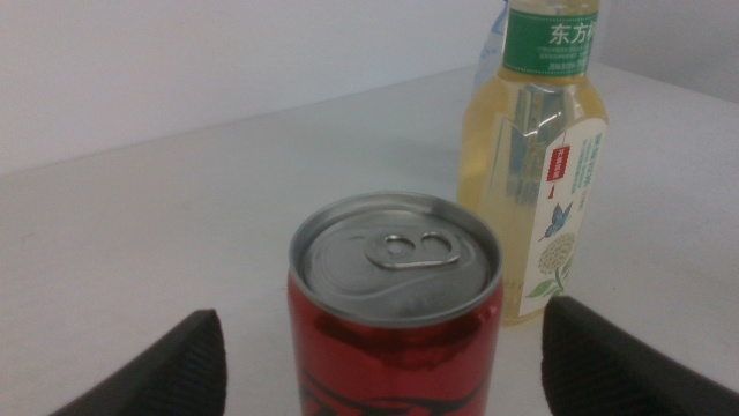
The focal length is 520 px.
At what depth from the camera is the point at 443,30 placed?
0.679 metres

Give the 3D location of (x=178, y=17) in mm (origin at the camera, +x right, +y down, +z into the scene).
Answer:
(-183, -182, 504)

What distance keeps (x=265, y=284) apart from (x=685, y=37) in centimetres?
74.6

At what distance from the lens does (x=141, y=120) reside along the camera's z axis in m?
0.528

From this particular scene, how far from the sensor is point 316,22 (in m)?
0.581

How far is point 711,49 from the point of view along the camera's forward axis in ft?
2.447

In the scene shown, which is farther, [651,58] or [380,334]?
[651,58]

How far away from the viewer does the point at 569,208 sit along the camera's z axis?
11.08 inches

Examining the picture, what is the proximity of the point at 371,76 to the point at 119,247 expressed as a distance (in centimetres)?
37.4

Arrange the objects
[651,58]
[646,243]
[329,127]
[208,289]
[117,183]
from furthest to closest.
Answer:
1. [651,58]
2. [329,127]
3. [117,183]
4. [646,243]
5. [208,289]

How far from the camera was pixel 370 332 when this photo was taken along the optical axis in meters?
0.182

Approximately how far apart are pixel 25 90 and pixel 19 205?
10.1cm

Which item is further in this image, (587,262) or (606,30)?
(606,30)

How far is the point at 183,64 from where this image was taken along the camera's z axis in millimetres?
525

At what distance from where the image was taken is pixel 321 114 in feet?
2.051

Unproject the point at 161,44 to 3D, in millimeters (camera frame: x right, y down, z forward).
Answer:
(-200, -157, 505)

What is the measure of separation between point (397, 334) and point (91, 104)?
0.439 metres

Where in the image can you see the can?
(393,311)
